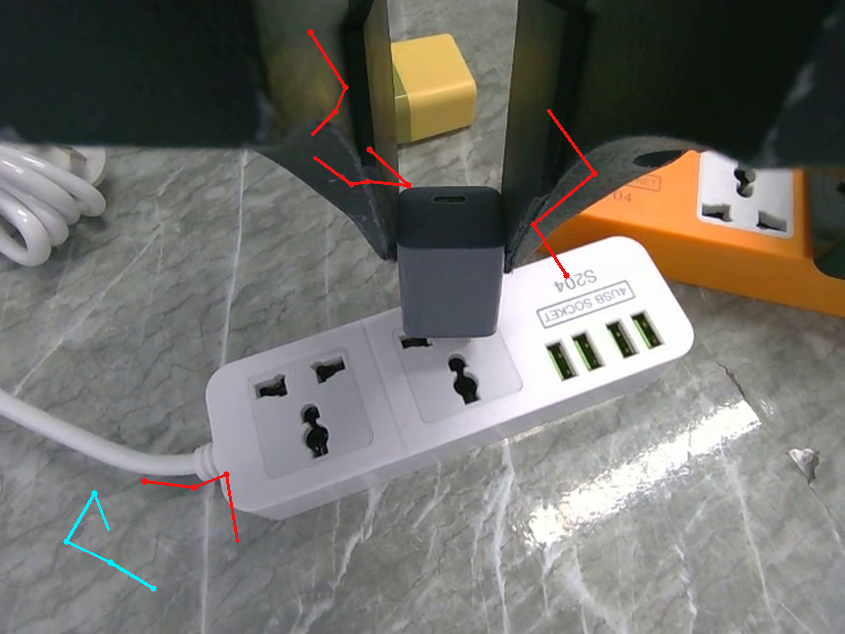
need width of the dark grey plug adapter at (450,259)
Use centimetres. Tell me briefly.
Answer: Looks like 2.7 centimetres.
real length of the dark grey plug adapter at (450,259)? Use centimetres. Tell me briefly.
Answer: around 4.2 centimetres
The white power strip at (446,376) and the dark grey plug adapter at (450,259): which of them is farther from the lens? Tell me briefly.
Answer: The white power strip is farther.
